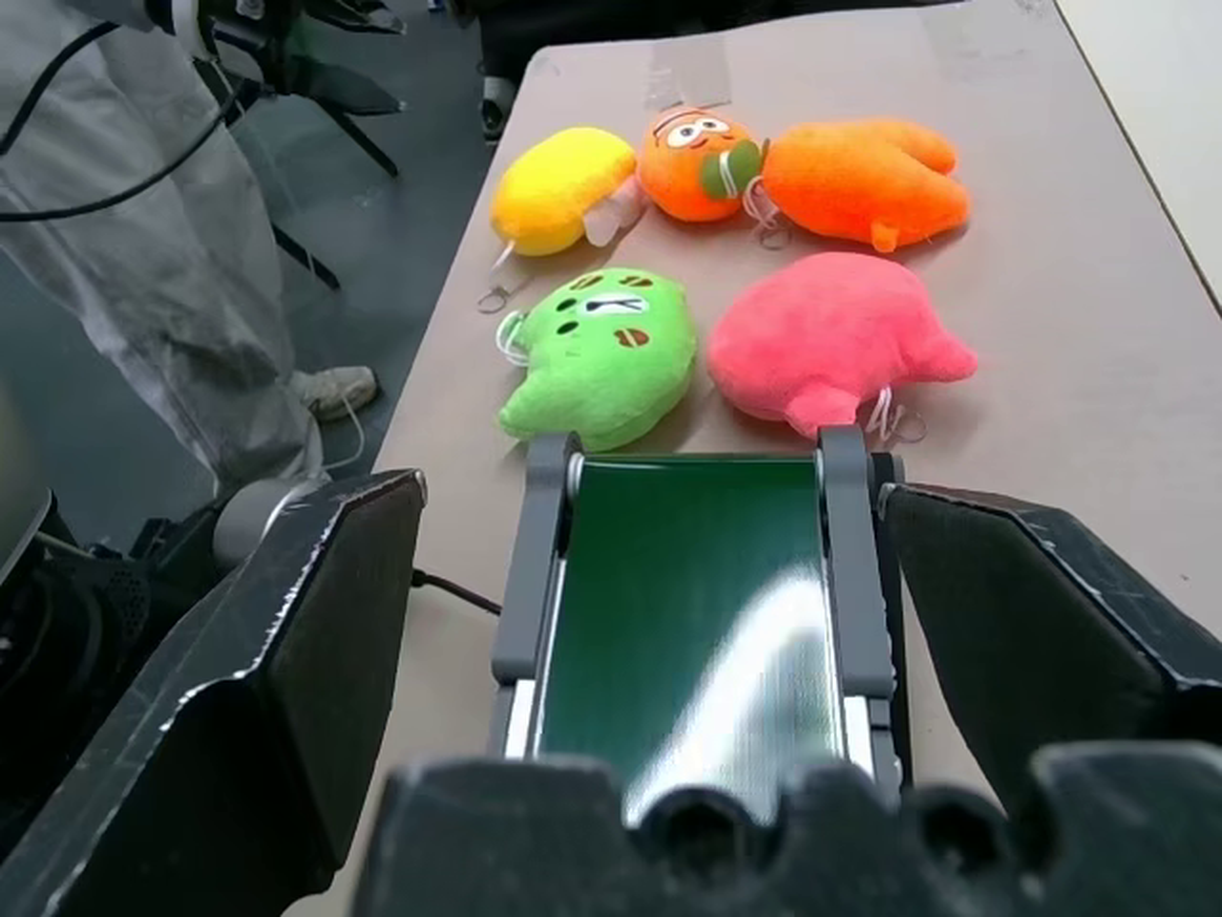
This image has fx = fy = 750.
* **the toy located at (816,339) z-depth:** 0.309 m
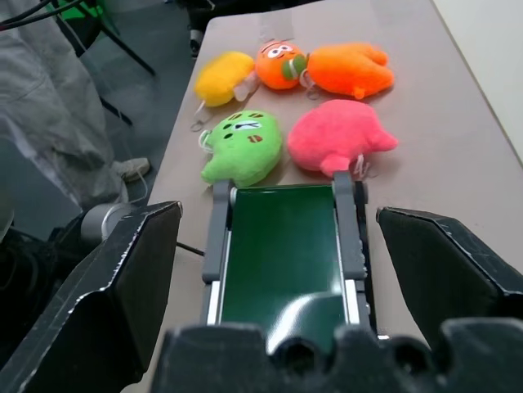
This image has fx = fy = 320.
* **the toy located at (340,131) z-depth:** 0.319 m
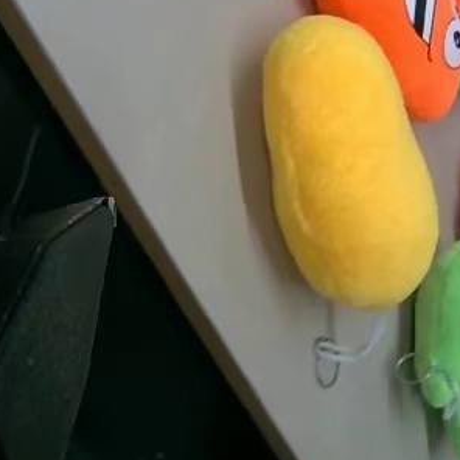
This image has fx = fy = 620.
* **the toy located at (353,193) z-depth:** 0.207 m
